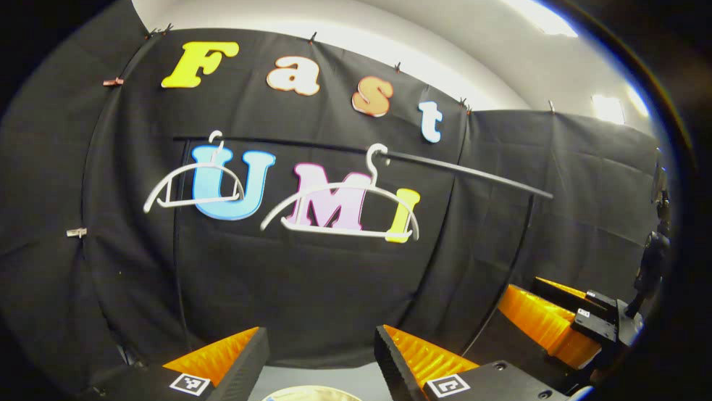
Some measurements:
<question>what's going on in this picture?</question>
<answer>It's a fisheye view from a gripper with orange fingers, looking at a clothes rail with white hangers against a dark backdrop with colorful letters on it.</answer>
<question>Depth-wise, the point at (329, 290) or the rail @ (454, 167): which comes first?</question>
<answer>The rail @ (454, 167).</answer>
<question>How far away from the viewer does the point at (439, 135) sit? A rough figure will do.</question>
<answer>1076 millimetres.</answer>
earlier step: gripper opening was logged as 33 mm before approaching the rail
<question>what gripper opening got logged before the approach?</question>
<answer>The gripper opening was logged as 33 mm.</answer>
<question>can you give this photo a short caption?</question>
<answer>A robot gripper faces two white hangers on a rail in front of a black curtain with colorful letters.</answer>
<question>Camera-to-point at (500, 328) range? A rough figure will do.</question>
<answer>800 millimetres.</answer>
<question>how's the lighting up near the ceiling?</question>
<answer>bright, a bit overexposed</answer>
